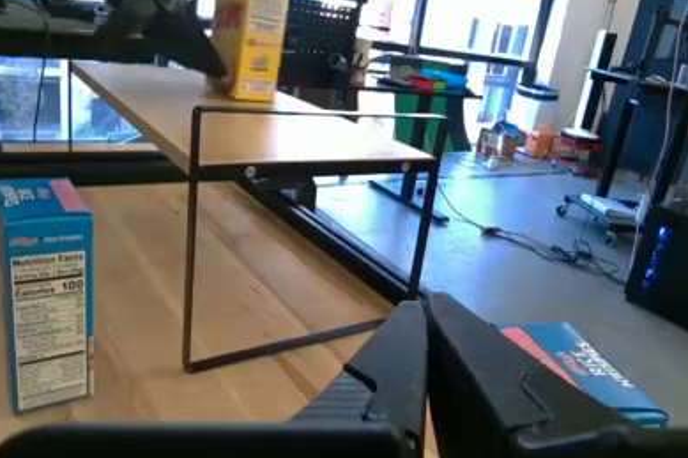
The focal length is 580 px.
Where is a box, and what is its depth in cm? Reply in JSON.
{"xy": [41, 216], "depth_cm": 30.1}
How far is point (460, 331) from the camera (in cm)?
8.5
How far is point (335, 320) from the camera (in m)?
0.488
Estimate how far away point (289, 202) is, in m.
0.698
